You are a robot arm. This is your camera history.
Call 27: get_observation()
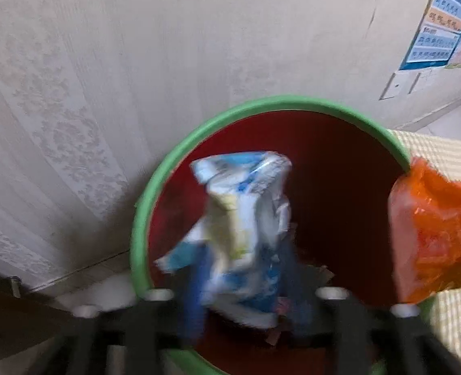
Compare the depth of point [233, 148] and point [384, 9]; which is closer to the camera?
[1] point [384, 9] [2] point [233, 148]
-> 2
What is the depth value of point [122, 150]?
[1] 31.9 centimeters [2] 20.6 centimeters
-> 1
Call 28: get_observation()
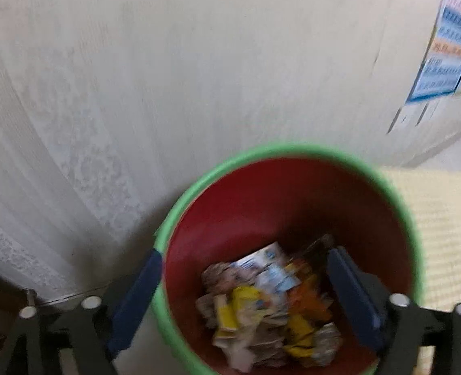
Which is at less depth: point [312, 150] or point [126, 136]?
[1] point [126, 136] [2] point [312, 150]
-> 2
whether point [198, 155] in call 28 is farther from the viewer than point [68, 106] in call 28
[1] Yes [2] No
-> 1
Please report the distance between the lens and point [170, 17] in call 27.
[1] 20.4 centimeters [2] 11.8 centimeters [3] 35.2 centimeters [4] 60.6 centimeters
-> 1
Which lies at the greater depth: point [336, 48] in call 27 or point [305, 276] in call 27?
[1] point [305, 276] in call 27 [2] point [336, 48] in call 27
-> 2
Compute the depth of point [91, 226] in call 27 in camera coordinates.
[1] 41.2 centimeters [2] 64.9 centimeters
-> 1
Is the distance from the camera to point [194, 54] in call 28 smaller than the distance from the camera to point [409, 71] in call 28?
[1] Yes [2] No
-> 1
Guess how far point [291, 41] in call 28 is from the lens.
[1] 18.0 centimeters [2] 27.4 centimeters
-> 2
